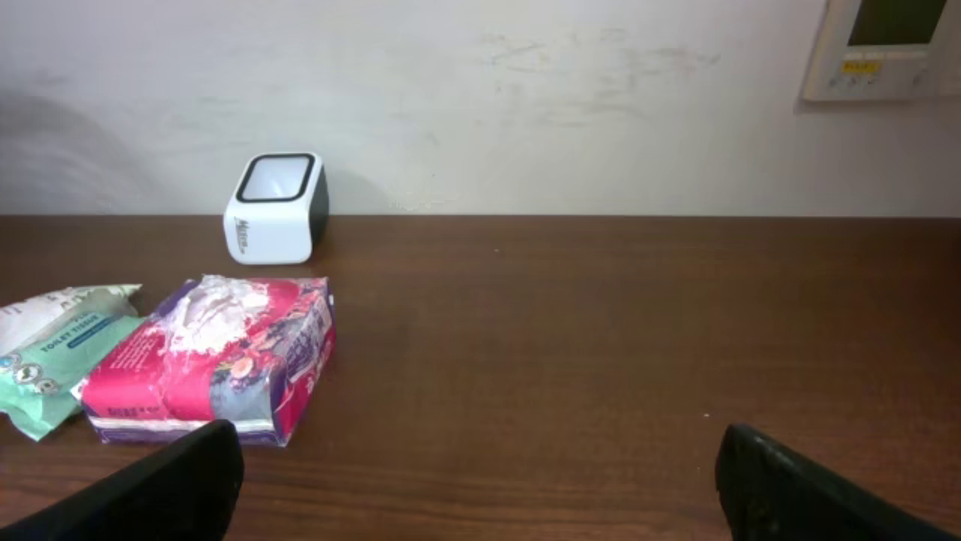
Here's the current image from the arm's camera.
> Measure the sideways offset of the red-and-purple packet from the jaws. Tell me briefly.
Roughly 15.4 centimeters left for the red-and-purple packet.
